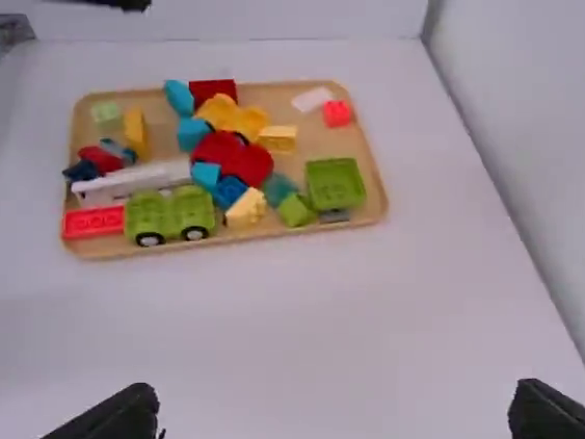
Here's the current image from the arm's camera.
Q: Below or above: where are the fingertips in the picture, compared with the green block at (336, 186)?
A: Below
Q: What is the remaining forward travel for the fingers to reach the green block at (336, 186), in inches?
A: 15.8 in
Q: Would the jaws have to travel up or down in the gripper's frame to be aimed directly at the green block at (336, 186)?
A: Down
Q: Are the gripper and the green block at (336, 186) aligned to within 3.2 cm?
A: No
